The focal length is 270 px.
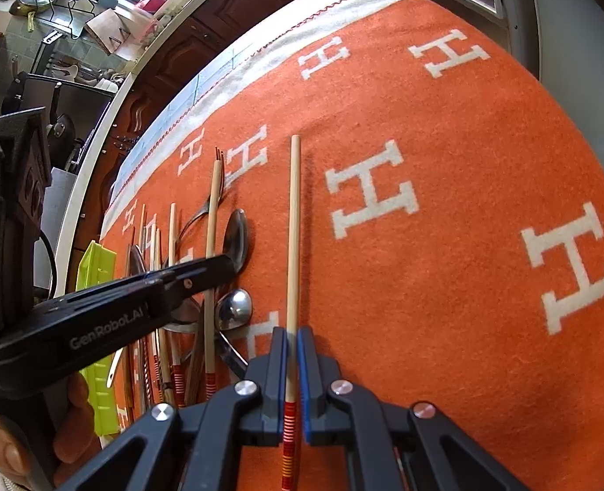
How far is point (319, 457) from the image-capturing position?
0.341 ft

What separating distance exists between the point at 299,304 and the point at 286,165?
94 mm

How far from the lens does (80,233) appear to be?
49.2 cm

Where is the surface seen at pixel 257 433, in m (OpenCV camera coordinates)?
(-0.012, 0.053, 0.062)

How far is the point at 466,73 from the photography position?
115 millimetres

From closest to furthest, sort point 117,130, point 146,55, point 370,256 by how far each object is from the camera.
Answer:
point 370,256, point 117,130, point 146,55

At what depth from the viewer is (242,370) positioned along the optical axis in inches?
5.56

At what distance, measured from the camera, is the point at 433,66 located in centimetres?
12.9

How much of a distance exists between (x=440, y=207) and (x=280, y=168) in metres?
0.11

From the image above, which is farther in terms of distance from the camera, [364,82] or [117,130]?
[117,130]

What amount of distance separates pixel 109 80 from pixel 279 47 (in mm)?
1084

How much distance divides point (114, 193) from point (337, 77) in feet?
1.79

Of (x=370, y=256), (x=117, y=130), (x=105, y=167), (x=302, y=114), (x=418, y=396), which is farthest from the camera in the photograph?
(x=117, y=130)

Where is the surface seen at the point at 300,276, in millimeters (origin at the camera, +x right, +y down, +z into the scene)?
(-1, 17, 143)

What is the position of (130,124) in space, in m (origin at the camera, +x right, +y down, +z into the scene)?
(-0.592, -0.440, 0.730)

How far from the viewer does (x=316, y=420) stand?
6.7 cm

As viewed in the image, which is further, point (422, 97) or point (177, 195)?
point (177, 195)

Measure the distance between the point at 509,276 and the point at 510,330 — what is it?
22 mm

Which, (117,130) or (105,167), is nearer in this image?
(105,167)

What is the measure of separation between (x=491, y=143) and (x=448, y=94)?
0.138 feet

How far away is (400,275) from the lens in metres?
0.11

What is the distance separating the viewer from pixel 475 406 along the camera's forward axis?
0.08 metres

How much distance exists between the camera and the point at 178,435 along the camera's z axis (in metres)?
0.06
